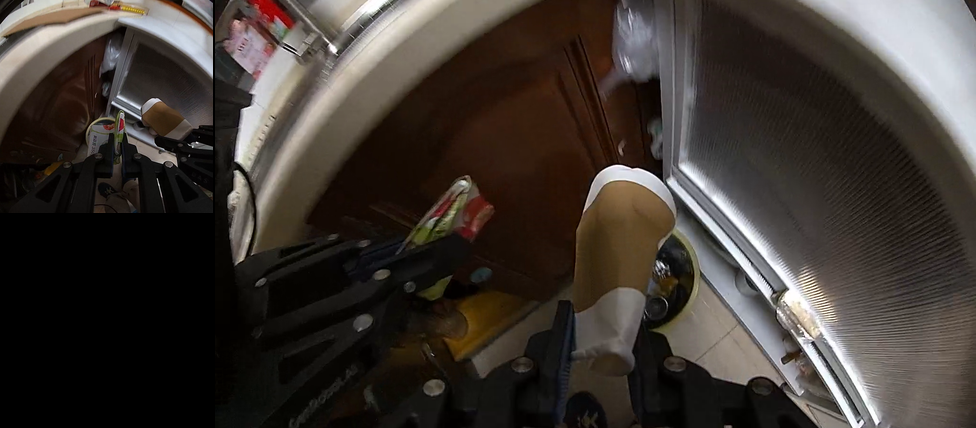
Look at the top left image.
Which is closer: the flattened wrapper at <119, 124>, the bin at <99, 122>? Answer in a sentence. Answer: Between the flattened wrapper at <119, 124> and the bin at <99, 122>, the lens is nearest to the flattened wrapper.
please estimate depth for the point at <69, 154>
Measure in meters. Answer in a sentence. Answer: The camera sees the point at <69, 154> at a depth of 0.427 m.
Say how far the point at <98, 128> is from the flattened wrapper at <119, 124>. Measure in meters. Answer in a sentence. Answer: The actual distance between the point at <98, 128> and the flattened wrapper at <119, 124> is close to 0.038 m.
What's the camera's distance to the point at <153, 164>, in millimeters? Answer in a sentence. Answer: Measured from the camera, the point at <153, 164> is 63 mm away.
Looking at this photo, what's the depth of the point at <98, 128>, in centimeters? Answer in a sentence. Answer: The point at <98, 128> has a depth from the camera of 13.7 cm.
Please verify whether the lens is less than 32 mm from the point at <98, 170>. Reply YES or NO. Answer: NO
